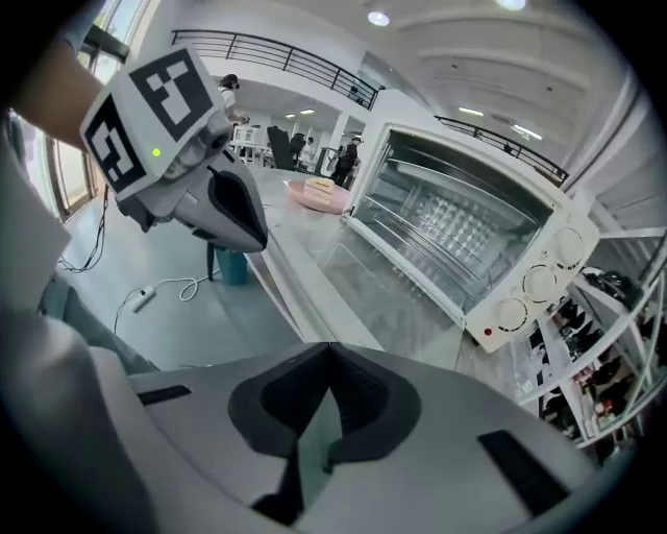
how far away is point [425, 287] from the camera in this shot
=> Approx. 25.3cm.
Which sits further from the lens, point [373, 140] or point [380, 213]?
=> Point [380, 213].
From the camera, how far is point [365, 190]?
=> Approx. 33.3cm.
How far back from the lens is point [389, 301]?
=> Approx. 22.8cm.
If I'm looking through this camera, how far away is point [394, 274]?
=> Approx. 28.6cm.
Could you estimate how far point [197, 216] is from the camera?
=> Approx. 9.4cm.
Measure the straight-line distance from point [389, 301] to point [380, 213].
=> Approx. 28.3cm.
